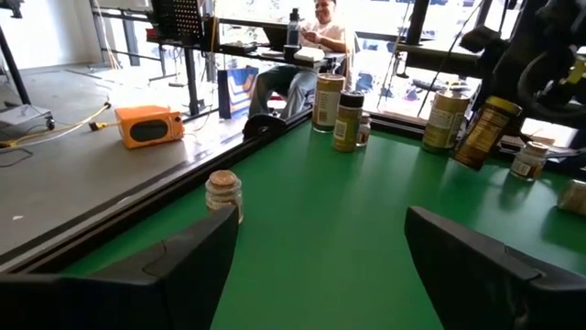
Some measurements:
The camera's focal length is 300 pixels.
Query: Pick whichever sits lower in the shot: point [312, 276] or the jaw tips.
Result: Point [312, 276]
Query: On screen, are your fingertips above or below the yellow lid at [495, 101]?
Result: Below
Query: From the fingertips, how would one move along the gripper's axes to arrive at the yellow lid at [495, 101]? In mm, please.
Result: Right: 267 mm, up: 3 mm, forward: 321 mm
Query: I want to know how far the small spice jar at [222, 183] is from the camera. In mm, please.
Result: 320 mm
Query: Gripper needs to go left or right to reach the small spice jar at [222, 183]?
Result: Left
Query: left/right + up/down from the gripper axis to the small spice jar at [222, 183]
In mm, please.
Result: Left: 89 mm, down: 70 mm
